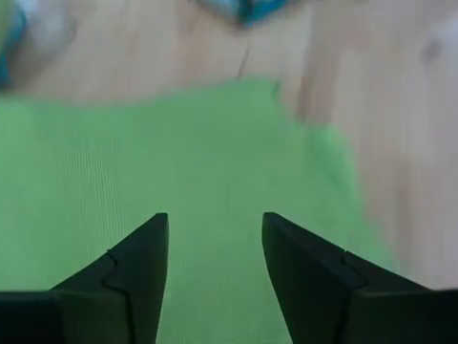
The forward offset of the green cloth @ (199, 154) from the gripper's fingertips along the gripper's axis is 0.096 m.
